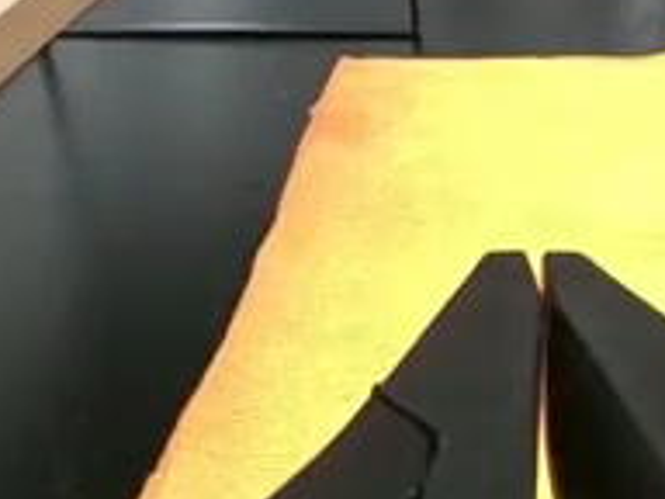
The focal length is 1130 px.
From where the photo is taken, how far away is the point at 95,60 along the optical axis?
1.749 feet

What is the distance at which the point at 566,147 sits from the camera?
1.334 ft

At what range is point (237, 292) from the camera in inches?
14.55

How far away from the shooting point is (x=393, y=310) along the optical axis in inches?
13.52

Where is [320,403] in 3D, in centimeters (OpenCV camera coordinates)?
(-0.2, 4.1, 31.5)

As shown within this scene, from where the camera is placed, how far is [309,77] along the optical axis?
488mm

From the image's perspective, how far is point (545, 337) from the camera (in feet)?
0.28

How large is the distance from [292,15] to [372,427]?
49.3 cm

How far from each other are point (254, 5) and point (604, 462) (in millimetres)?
510

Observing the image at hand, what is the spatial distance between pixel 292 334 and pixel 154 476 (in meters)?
0.06

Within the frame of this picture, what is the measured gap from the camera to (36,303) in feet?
1.25

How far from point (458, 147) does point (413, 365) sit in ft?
1.12

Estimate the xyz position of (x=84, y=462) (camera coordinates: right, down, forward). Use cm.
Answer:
(-6.6, 5.6, 31.8)

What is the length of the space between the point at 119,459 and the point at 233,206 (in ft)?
0.40

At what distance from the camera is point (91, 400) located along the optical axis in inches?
13.27

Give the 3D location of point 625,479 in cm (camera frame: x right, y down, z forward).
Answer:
(1.9, 1.5, 7.4)

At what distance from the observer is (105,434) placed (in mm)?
325
